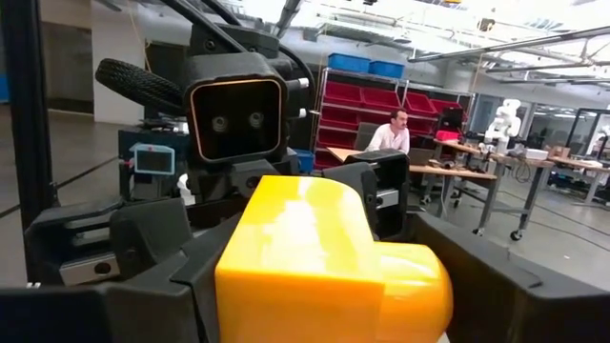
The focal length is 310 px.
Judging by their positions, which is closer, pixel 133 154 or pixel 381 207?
pixel 381 207

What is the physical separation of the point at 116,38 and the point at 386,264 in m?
6.210

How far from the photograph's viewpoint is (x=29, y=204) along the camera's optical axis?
0.506 metres

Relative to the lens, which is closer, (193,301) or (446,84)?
(193,301)

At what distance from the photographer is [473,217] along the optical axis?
3.893 metres

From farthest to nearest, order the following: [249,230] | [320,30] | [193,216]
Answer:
[320,30], [193,216], [249,230]

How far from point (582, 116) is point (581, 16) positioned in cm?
186.5

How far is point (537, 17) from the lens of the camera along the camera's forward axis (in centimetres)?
407.2

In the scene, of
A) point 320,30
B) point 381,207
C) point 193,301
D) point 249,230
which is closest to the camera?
point 193,301

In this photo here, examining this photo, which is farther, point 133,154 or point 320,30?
point 320,30

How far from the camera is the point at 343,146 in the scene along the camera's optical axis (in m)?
4.328

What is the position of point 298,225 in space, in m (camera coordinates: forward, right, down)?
(0.090, -0.002, 0.015)

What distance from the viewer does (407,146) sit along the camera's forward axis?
359.4 centimetres

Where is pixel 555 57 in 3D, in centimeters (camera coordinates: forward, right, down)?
(486.6, 396.1, -183.9)

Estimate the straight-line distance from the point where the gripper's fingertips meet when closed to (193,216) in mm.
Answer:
77

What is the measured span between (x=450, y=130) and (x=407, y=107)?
0.692 metres

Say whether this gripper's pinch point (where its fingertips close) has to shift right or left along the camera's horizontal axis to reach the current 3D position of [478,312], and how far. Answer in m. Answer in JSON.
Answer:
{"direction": "right", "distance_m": 0.032}

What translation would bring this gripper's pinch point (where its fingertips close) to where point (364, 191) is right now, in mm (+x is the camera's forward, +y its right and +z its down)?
(46, 19, -9)

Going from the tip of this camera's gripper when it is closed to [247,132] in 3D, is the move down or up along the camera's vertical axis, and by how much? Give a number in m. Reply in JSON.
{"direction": "up", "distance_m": 0.039}

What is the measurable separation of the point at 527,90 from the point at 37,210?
6.556 meters

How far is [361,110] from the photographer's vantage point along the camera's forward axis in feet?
13.815

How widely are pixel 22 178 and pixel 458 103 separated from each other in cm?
528.6

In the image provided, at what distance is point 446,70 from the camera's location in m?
5.247

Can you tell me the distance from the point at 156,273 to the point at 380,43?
5.653 m

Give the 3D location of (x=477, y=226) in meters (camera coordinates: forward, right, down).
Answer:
(3.682, 2.046, 0.641)

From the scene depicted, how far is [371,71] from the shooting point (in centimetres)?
421.6

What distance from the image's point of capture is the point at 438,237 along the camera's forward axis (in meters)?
0.091
